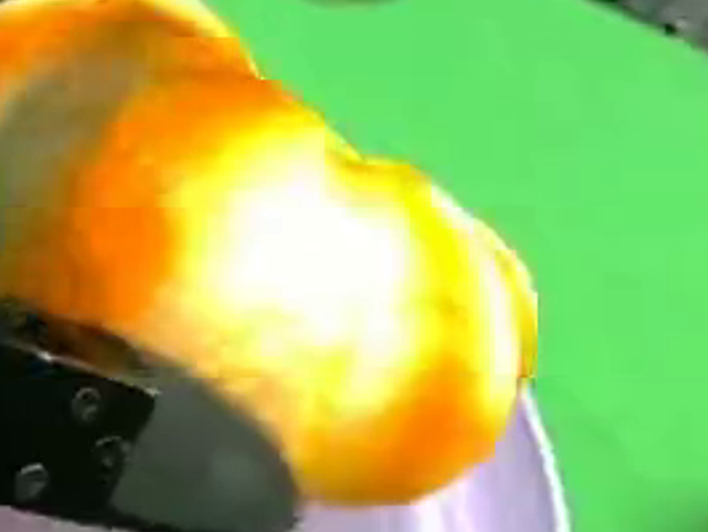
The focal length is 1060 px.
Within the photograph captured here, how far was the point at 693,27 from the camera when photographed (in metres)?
0.956

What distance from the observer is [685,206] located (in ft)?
1.389

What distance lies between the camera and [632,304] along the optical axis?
352 millimetres

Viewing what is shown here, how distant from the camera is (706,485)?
0.307m

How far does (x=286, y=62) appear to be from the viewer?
0.348 m

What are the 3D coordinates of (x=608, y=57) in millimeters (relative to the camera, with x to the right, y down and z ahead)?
(116, -97, 495)

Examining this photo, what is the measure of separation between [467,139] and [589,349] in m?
0.089

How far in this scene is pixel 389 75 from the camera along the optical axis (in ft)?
1.242

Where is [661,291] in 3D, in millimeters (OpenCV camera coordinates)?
(101, 7, 368)

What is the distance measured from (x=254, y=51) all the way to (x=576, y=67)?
0.180m

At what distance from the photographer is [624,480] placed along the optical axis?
0.951 feet

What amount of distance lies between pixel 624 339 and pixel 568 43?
7.59 inches

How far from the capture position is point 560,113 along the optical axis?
427 mm

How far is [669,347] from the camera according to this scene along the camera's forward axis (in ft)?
1.134

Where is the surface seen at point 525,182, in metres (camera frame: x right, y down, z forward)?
(0.059, -0.030, 0.374)
